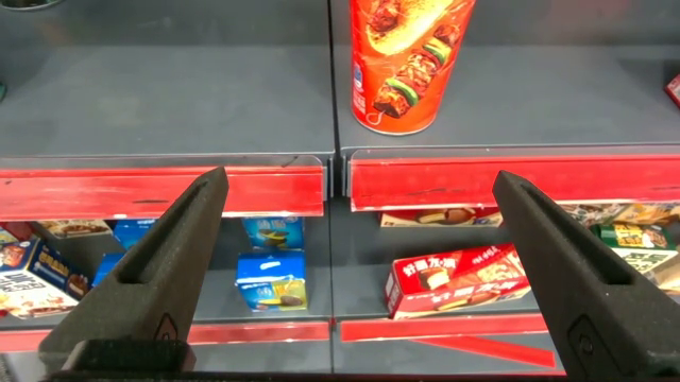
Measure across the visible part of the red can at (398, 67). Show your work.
Real size: about 6.2 cm
Edges: (353, 67), (453, 67)
Apparent size = 453 - 353 = 100 px
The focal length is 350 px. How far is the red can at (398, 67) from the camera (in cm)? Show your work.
Distance = focal length * real size / apparent size = 350 * 6.2 / 100 = 21.7 cm
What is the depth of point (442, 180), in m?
0.249
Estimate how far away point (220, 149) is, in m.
0.248
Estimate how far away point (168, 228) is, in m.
0.090
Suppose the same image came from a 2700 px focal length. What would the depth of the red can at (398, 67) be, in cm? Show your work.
Distance = focal length * real size / apparent size = 2700 * 6.2 / 100 = 167.4 cm
